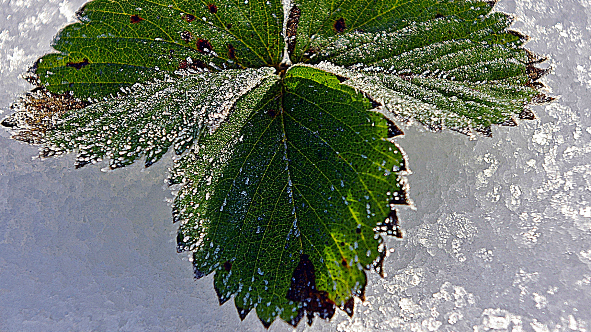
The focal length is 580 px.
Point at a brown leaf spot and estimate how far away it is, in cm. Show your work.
Pixel: (308, 293)
Edges: (300, 255), (320, 317)
Span in the image = √((320 − 300)² + (317 − 255)²) = 65 px
True span ≈ 1.0 cm
Depth = focal length × true span ÷ span in the image = 580 × 1.0 ÷ 65 = 8.9 cm
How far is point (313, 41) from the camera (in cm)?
10.1
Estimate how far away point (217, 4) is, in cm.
10.0
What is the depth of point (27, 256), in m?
0.102
